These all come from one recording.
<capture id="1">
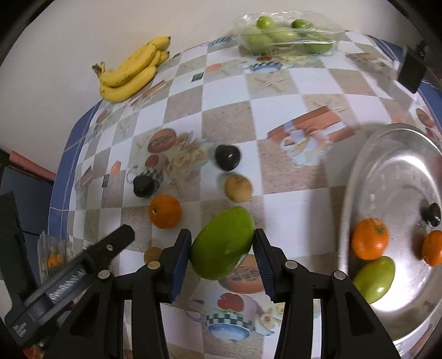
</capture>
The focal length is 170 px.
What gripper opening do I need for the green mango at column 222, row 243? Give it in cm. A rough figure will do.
3 centimeters
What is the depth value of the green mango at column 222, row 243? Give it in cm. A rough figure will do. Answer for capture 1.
10 centimeters
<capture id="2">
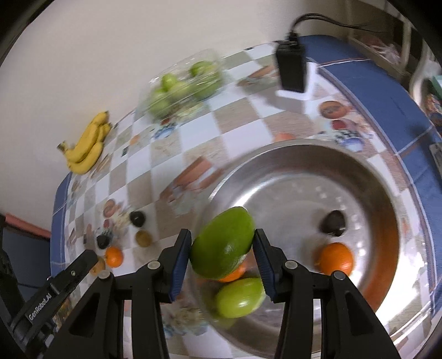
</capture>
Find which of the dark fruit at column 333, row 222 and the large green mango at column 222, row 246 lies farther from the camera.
the dark fruit
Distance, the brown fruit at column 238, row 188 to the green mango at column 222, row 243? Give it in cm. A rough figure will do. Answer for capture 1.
6 centimeters
